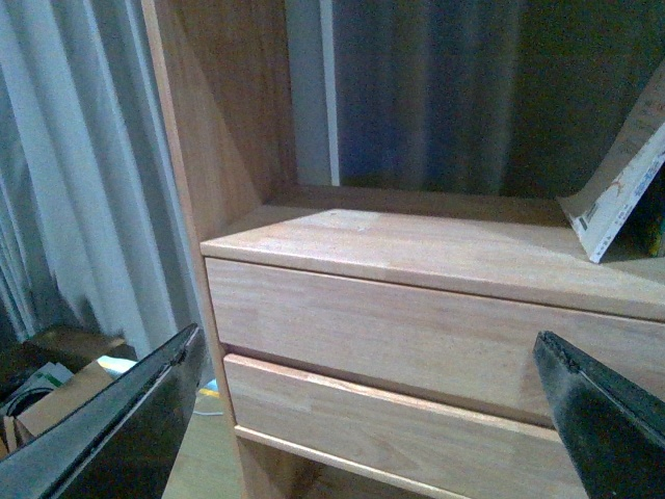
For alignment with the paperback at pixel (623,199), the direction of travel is right.
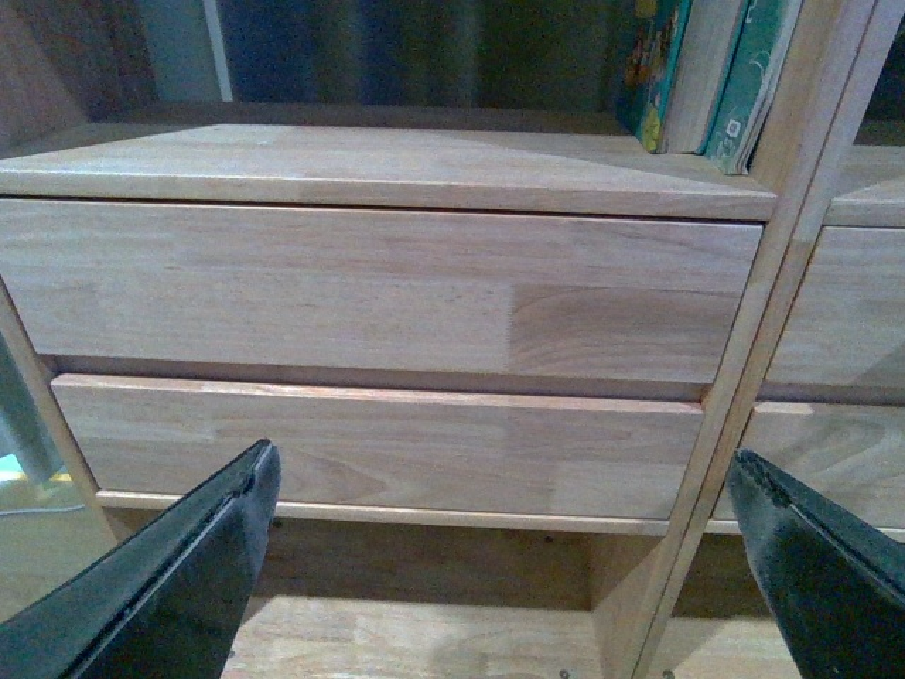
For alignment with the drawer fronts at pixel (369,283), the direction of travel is left.
